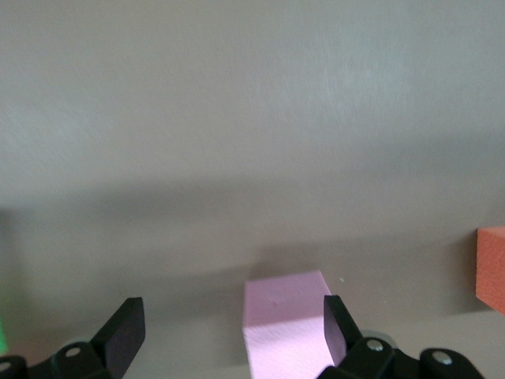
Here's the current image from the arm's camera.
Scanning the camera image from right to left, does the orange cube at (493, 268) show up later than the gripper?
No
Would a gripper entering from the left border of the photo reach the orange cube at (493, 268) sooner than one entering from the right border?
No
Reading the image line by line, starting at the top like a page of text, which of the lone pink block at (286, 325) or the orange cube at (493, 268) comes later?
The lone pink block
If objects were handed over in order from the top of the image to the bottom, which of the lone pink block at (286, 325) or the orange cube at (493, 268) would be handed over last?
The lone pink block
